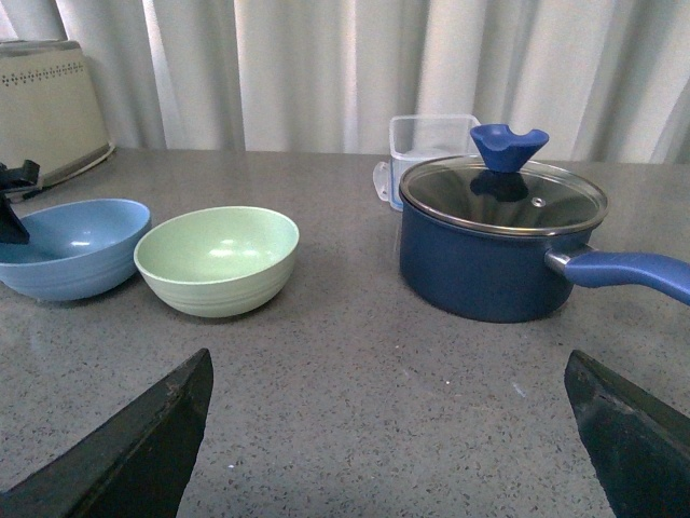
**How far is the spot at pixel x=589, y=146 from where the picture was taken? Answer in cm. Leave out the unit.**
74.4

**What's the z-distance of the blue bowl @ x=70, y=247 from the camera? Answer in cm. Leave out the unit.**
43.4

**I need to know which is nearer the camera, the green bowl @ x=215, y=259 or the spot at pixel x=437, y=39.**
green bowl @ x=215, y=259

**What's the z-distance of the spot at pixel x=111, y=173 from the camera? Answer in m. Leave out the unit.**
0.686

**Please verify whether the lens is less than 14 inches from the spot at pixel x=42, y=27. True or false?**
False

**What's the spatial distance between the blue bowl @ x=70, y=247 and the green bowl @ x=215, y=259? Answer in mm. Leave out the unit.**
153

